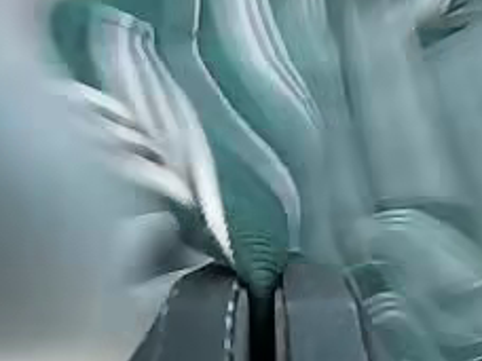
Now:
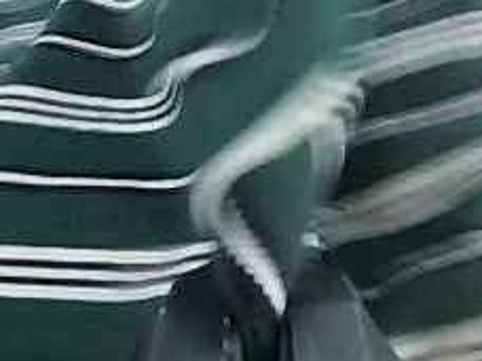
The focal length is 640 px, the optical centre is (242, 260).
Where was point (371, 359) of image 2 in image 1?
on the gripper
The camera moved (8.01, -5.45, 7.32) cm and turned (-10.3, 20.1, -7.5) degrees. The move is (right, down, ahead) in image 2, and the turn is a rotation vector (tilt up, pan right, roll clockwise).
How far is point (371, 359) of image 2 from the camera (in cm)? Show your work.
Same point in image 1: it moves with the camera, so can't triangulate
Estimated depth ≈ 6.7 cm
